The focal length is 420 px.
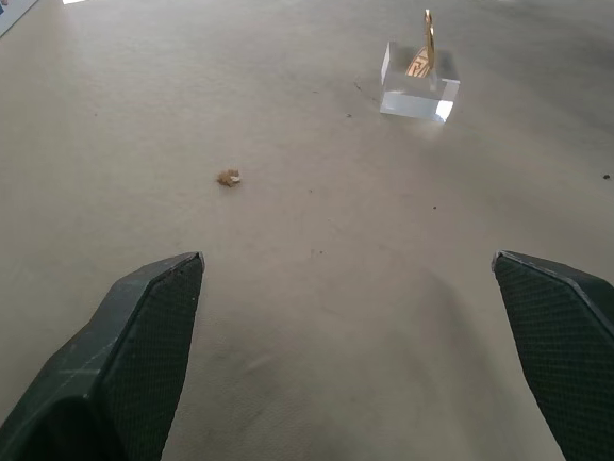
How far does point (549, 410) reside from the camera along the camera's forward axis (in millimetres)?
78

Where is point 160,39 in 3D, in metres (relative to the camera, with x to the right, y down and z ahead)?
(-0.070, -0.091, 0.202)

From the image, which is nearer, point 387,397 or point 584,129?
point 387,397

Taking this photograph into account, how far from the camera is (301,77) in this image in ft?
0.630

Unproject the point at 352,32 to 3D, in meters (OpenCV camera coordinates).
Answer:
(0.025, -0.108, 0.231)

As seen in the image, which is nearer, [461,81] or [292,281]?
[292,281]

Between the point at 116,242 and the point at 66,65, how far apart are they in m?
0.104

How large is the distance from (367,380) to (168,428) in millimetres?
46

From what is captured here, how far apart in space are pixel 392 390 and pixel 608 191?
124mm

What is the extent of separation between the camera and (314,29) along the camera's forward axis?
0.229 m

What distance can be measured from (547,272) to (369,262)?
0.051 metres

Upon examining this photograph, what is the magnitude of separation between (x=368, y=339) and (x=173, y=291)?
0.050 metres

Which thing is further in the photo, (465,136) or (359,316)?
(465,136)

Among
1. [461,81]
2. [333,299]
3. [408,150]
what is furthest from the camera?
[461,81]

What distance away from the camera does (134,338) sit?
64mm

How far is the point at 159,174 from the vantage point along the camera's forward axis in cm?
13.8

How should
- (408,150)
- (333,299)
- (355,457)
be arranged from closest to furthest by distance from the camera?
(355,457)
(333,299)
(408,150)

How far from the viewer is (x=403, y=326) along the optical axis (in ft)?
0.360

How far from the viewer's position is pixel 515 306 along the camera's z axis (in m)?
0.095

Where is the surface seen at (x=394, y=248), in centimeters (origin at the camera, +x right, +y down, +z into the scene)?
(2.6, 0.6, 12.7)

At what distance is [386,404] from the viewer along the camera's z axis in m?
0.096

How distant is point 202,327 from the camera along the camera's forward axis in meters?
0.104

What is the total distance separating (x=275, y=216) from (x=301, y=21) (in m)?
0.151
